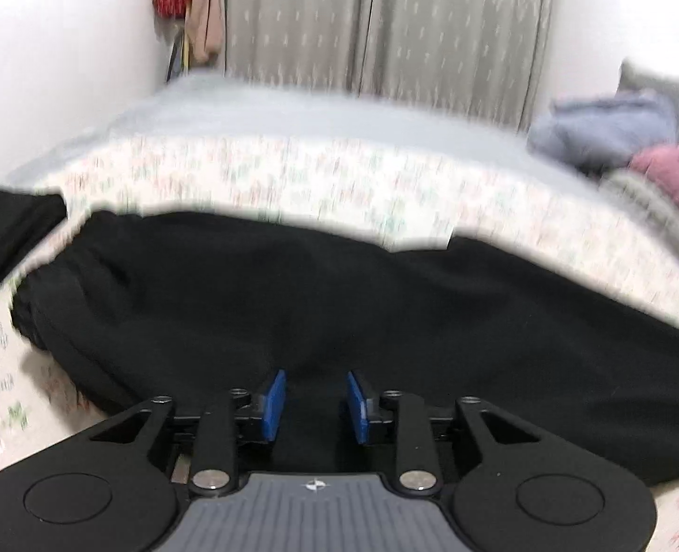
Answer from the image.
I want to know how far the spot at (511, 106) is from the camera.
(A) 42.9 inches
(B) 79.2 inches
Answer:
(B)
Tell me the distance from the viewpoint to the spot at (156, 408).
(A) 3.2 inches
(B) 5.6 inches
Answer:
(A)
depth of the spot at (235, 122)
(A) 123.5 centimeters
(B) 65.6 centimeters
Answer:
(B)
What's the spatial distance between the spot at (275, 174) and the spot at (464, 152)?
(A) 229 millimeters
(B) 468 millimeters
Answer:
(B)
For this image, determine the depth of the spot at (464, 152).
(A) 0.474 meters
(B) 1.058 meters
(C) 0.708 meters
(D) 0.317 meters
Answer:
(C)
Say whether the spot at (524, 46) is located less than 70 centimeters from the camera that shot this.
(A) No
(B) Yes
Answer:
(A)
